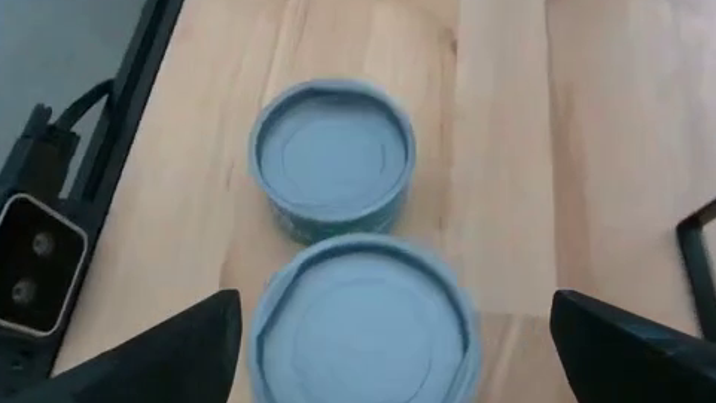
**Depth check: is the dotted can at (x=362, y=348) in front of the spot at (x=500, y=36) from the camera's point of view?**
yes

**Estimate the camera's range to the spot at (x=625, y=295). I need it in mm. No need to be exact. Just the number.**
195

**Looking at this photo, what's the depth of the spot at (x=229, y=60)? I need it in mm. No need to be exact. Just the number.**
252

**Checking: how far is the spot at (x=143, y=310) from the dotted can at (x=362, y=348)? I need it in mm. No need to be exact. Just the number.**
105

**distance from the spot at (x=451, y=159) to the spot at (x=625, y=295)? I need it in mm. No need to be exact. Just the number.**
93

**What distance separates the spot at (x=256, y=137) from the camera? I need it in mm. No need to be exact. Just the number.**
190

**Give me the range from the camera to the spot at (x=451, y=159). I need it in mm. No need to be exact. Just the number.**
224

